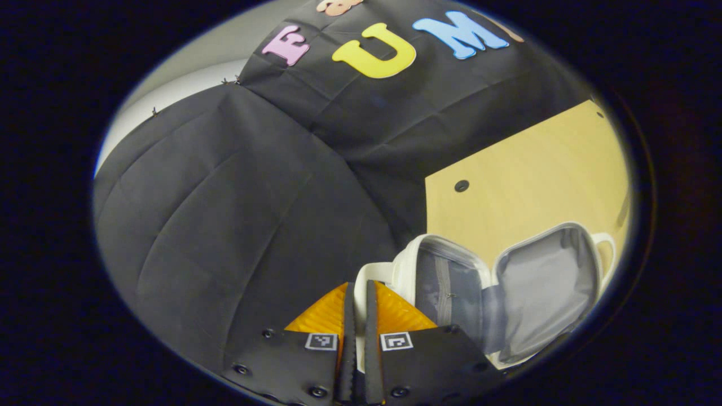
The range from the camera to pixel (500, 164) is 19.9 in.
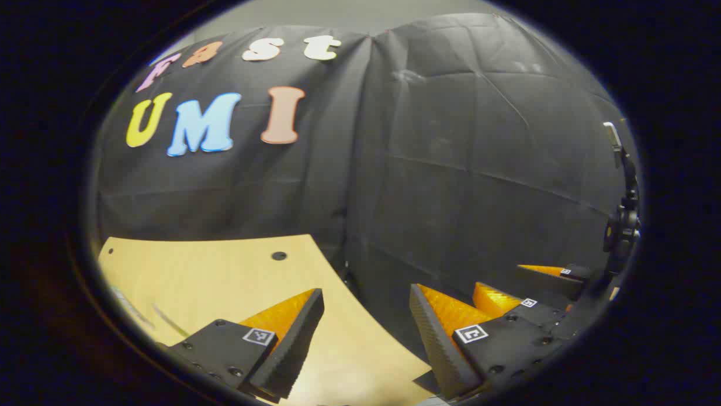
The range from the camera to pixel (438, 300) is 4.0 in.
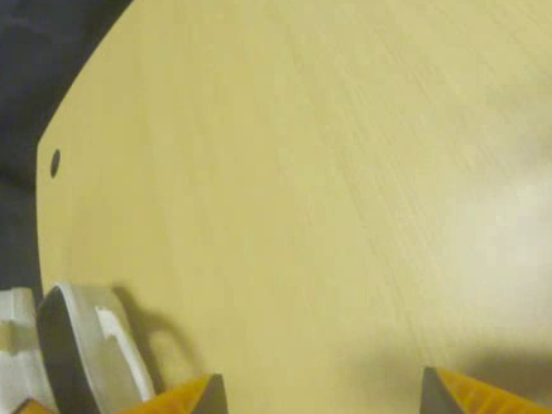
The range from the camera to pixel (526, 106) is 6.8 in.
